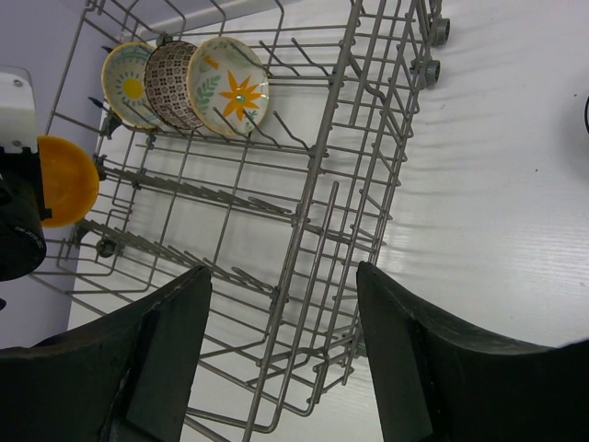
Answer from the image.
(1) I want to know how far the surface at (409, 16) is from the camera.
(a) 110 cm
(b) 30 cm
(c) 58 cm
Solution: (b)
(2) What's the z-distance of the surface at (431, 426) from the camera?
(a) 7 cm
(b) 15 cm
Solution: (a)
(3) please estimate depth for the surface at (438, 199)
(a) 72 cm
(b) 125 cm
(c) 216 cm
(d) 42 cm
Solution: (d)
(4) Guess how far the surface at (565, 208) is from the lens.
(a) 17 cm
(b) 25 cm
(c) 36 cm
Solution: (c)
